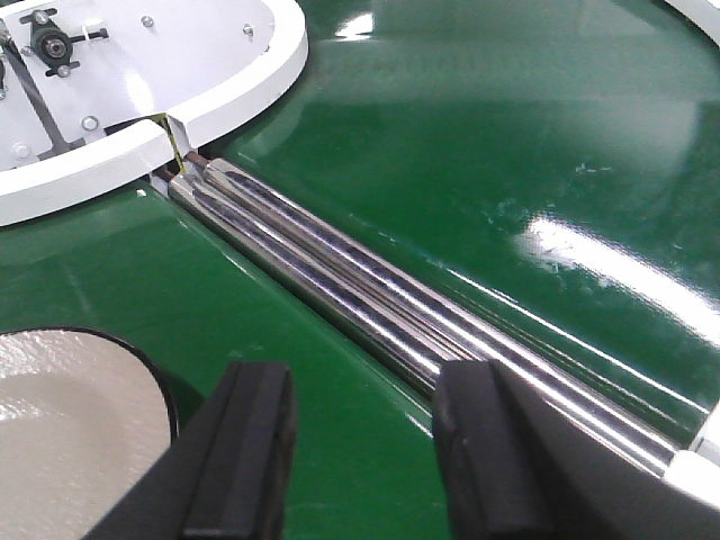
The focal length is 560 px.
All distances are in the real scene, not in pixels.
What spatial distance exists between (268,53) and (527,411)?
0.634 m

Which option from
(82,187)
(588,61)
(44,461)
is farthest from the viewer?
(588,61)

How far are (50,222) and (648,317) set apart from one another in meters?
0.503

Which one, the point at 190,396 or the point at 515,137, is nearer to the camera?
the point at 190,396

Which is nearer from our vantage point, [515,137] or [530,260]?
[530,260]

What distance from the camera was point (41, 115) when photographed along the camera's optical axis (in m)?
0.924

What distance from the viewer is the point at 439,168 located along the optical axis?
537 mm

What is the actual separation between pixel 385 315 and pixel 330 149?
0.230 metres

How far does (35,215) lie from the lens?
1.689ft

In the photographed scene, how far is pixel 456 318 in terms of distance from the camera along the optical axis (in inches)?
15.90

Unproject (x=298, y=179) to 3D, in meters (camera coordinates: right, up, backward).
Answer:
(-0.060, 0.073, -0.544)

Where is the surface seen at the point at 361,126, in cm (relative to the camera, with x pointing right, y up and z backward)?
(0.2, 13.7, -60.2)

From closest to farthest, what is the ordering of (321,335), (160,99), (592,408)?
(592,408), (321,335), (160,99)

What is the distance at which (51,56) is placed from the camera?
87.6 centimetres

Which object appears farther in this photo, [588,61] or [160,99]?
[160,99]

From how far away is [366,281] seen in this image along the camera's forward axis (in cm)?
43.7

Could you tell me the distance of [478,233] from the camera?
467 mm

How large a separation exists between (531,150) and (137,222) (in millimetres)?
375

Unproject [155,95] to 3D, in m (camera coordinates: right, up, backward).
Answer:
(-0.354, 0.275, -0.973)

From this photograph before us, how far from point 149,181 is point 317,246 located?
8.20 inches

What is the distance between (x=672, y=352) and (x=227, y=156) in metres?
0.434

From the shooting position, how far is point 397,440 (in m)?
0.340

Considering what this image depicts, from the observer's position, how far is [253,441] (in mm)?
90
